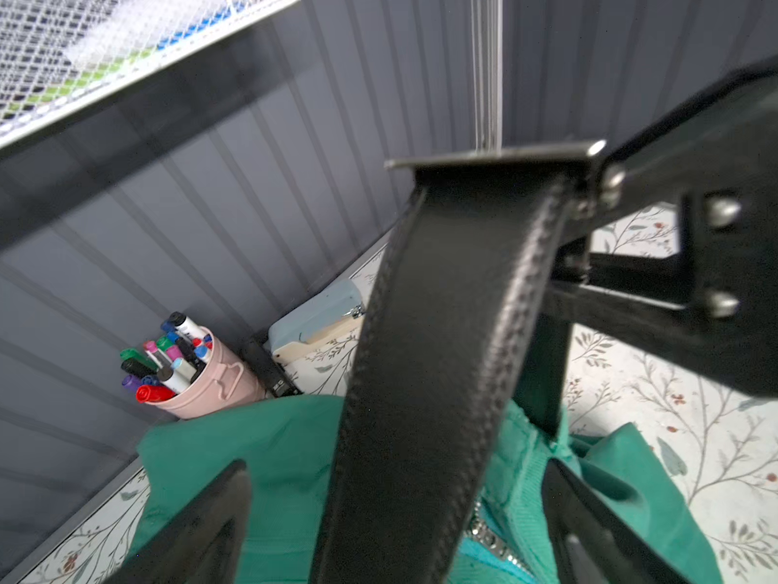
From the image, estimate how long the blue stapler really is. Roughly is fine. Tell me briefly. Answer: Roughly 15 centimetres.
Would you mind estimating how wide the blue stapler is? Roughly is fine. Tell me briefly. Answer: That'd be about 7 centimetres.
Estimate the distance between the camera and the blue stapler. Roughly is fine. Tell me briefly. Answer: I'd estimate 46 centimetres.
